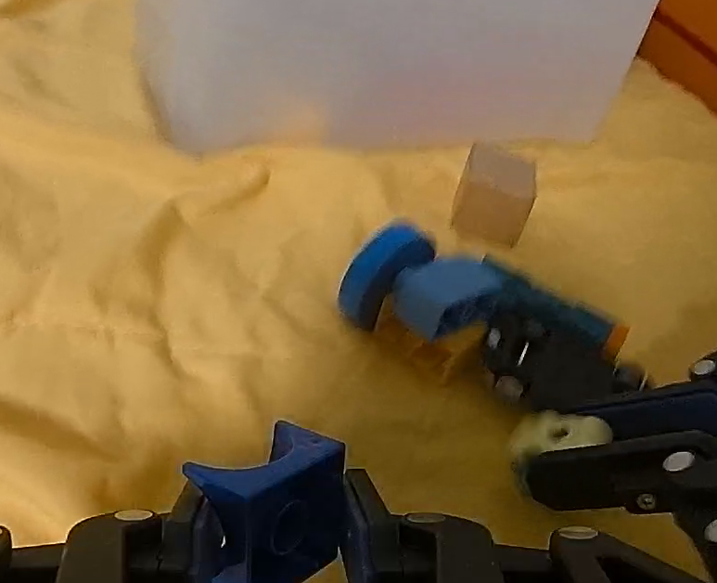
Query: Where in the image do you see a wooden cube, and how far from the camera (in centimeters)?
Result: (495, 193), 27.9 cm
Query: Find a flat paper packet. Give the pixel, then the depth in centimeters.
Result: No flat paper packet in view, so I can't say.
